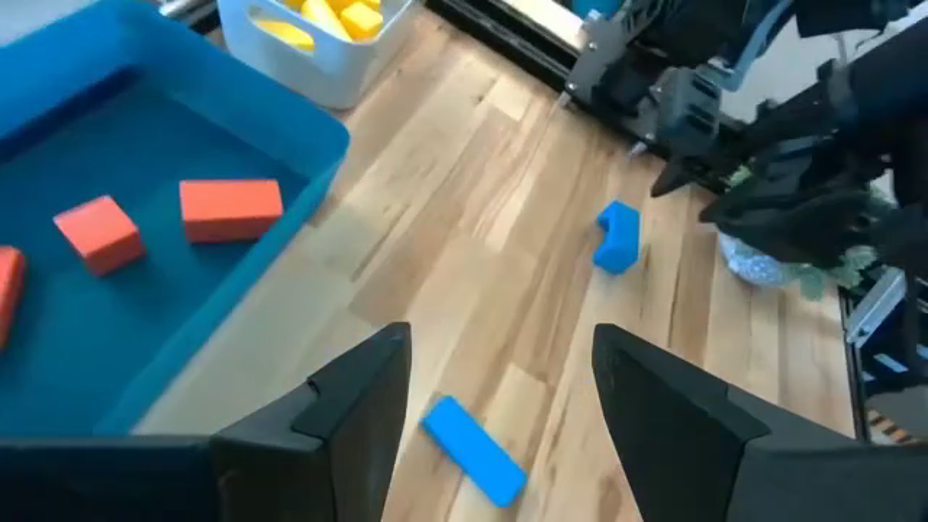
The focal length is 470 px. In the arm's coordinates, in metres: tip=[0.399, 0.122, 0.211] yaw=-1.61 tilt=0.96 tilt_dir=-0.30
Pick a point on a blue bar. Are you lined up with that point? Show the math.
Blue bar: pixel (471, 448)
Where the gripper would land if it went straight down: (359, 480)
Error right in the picture ~ 0.068 m
Error up in the picture ~ 0.022 m
Picture right, in the arm's axes = (cos(yaw), sin(yaw)) = (cos(-1.61), sin(-1.61)) = (-0.039, -0.999)
Picture up, in the arm's axes = (-sin(yaw), cos(yaw)) = (0.999, -0.039)
Move = error right * picture right + error up * picture up = 0.068 * (-0.039, -0.999) + 0.022 * (0.999, -0.039) = (0.019, -0.069) m
Goal = tip + move = (0.399, 0.122) + (0.019, -0.069) = (0.418, 0.053) m
Distance to move = sqrt(0.019**2 + (-0.069)**2) = 0.072 m
Lined up (within 0.02 m)? 0.072 >= 0.02, so no
